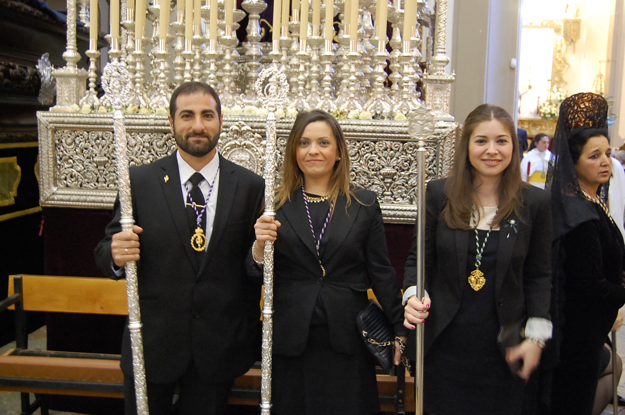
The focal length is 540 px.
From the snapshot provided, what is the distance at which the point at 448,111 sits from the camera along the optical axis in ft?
10.9

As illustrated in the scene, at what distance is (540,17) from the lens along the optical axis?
13.8 metres

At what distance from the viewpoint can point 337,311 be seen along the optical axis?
6.94 ft

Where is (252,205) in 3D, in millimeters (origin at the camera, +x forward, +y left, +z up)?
(2246, 251, 8)

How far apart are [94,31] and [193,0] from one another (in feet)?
2.15

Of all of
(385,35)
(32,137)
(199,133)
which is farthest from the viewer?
(32,137)

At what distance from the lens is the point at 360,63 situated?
3.60 metres

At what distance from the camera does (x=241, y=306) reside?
223cm

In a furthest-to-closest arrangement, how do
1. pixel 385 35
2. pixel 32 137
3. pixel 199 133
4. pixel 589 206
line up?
1. pixel 32 137
2. pixel 385 35
3. pixel 589 206
4. pixel 199 133

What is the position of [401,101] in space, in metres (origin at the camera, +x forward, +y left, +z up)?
(3.32, -0.55, 0.66)

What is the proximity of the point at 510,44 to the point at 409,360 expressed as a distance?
277 inches

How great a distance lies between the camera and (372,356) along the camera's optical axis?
7.21ft

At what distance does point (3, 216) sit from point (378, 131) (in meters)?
3.18

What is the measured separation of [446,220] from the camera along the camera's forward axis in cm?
216

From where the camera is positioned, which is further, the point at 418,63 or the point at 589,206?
the point at 418,63

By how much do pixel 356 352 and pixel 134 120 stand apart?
207 cm

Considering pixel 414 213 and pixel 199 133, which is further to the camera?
pixel 414 213

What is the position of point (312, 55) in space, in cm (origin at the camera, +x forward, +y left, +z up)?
(329, 0, 94)

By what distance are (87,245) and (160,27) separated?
148 centimetres

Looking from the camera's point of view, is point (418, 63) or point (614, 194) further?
point (418, 63)

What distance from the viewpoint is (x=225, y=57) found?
343 cm

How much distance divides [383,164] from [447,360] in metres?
1.38

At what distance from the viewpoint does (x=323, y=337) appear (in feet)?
7.02
